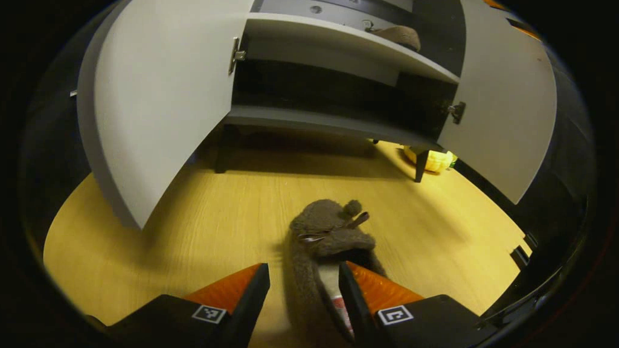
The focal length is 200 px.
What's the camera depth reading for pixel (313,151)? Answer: It's about 496 mm away.
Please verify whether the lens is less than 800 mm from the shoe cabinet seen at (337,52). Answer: yes
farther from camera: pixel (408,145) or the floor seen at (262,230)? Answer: That's pixel (408,145).
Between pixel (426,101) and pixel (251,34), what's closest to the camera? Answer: That's pixel (251,34).
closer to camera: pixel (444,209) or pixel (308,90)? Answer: Should be pixel (444,209).
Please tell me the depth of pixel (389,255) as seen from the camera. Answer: Approximately 251 mm.
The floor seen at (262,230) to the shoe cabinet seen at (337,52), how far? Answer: Looks like 566 mm.
